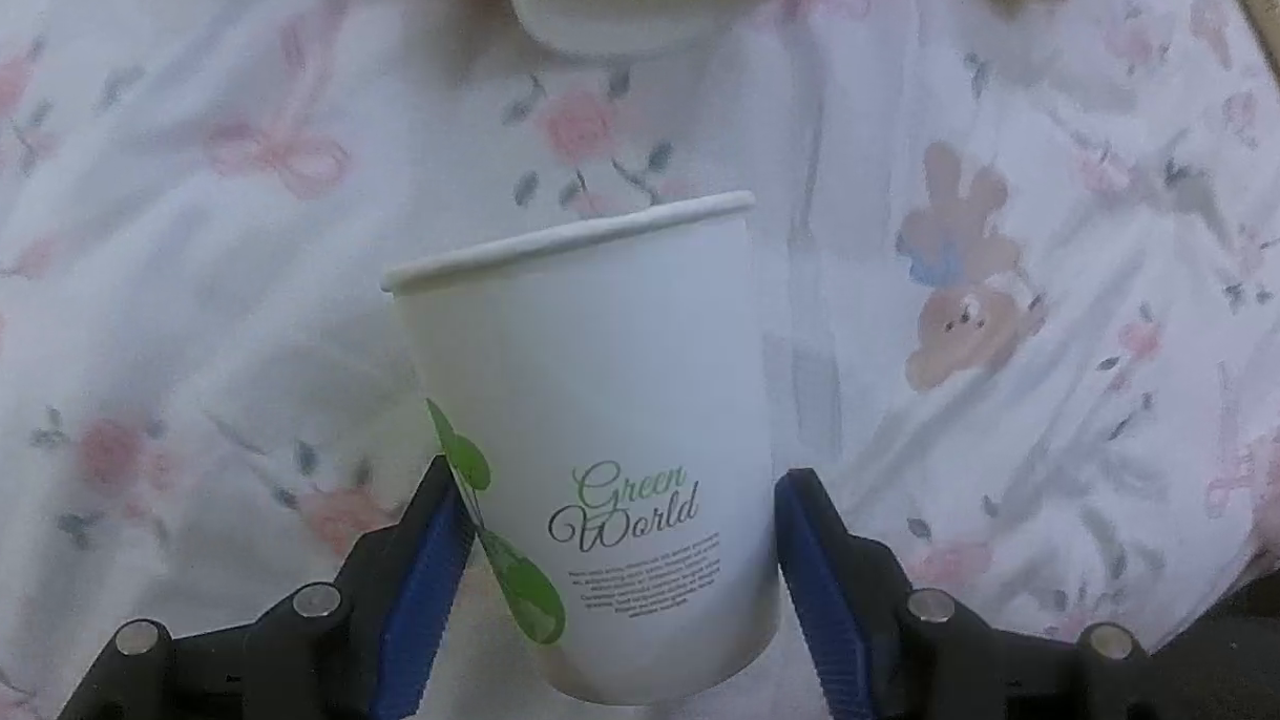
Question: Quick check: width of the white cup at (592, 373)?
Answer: Roughly 1.9 in.

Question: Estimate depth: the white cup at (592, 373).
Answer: Roughly 3.3 in.

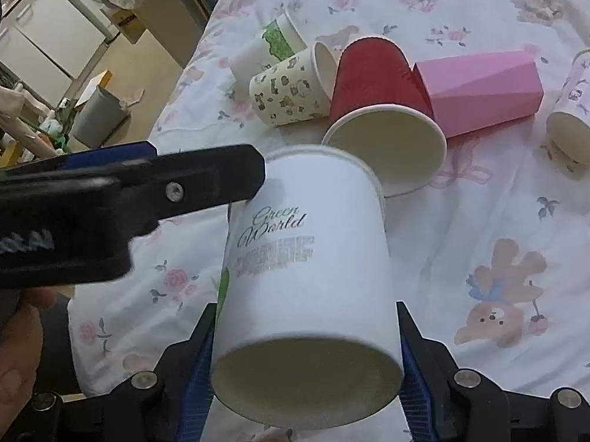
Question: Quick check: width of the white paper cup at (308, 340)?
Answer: Roughly 1.9 in.

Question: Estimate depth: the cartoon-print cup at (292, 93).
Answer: Roughly 11.2 in.

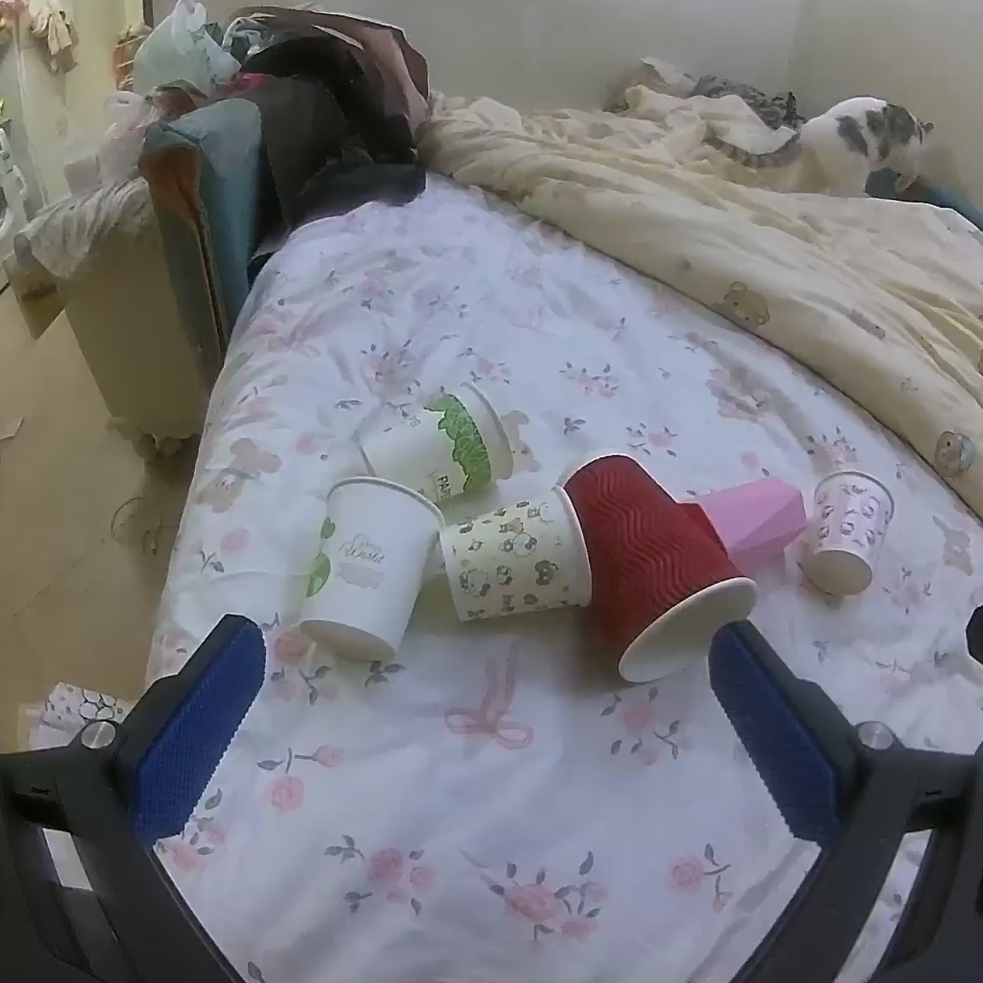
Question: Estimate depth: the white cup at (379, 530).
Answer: Roughly 10.3 in.

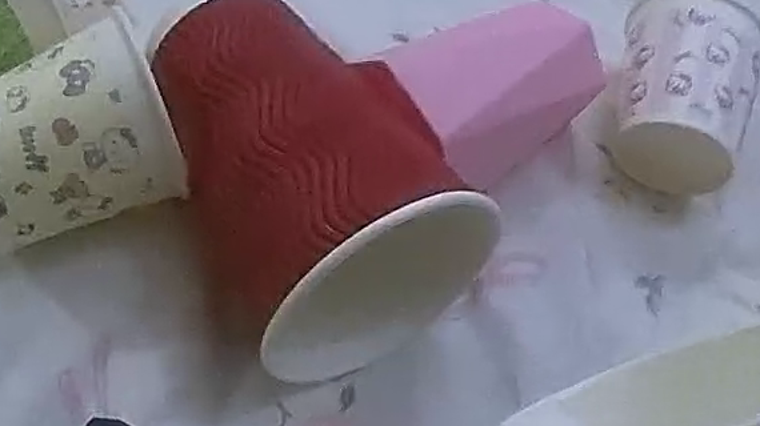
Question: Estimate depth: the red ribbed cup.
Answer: Roughly 9.2 in.

